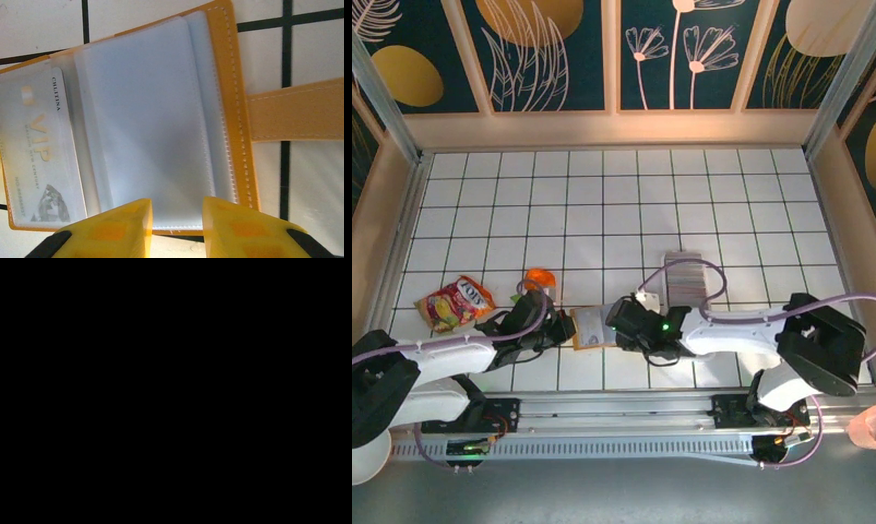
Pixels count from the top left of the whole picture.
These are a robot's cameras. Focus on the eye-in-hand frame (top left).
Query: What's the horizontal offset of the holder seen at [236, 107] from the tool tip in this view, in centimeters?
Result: Should be 2.5 cm to the right.
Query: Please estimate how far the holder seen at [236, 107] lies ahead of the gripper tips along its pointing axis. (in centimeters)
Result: Close to 1.7 cm.
